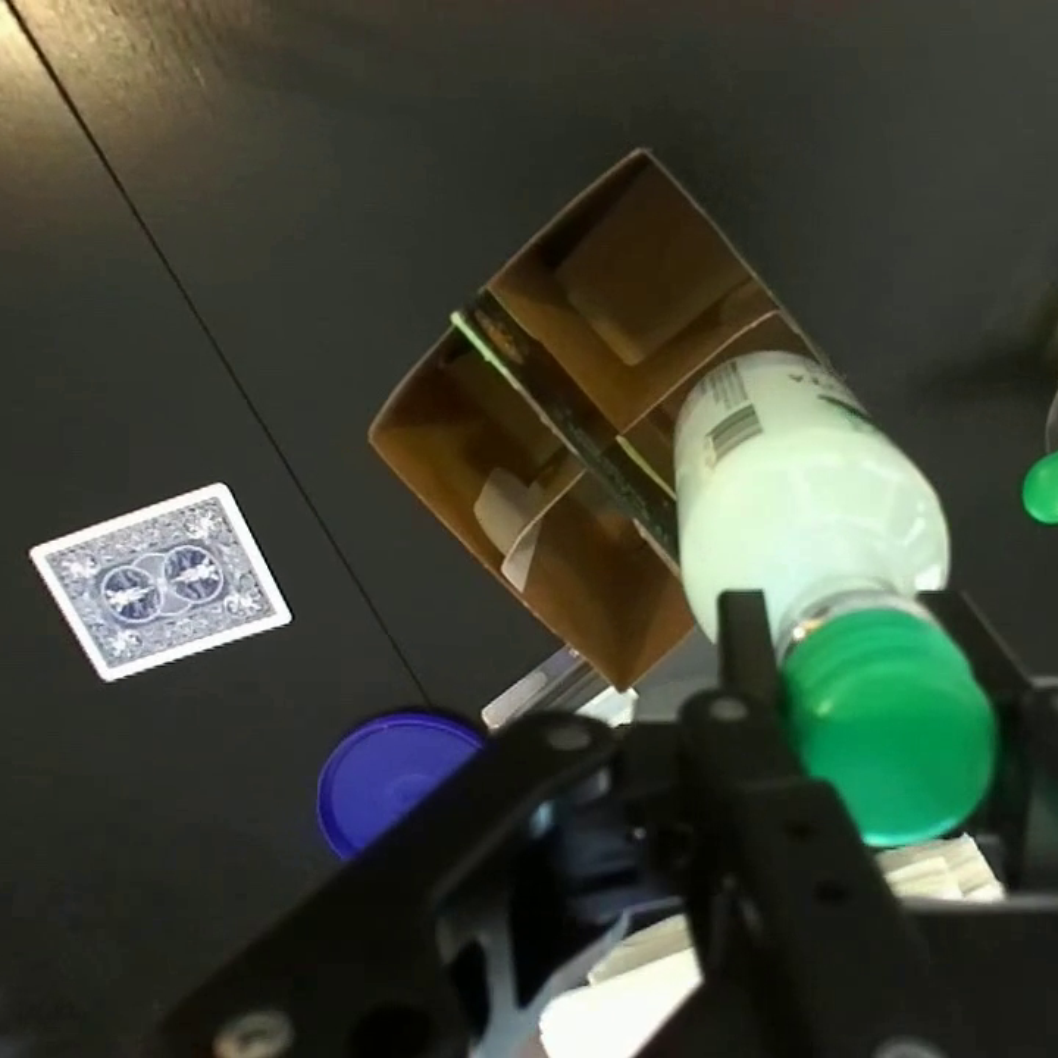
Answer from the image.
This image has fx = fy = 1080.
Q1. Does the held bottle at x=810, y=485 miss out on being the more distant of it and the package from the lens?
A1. Yes.

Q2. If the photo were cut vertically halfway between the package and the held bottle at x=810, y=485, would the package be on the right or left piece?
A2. Left.

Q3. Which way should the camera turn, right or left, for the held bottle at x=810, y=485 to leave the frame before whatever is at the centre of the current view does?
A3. Left.

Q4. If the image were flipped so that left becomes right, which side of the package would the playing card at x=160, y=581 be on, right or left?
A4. Right.

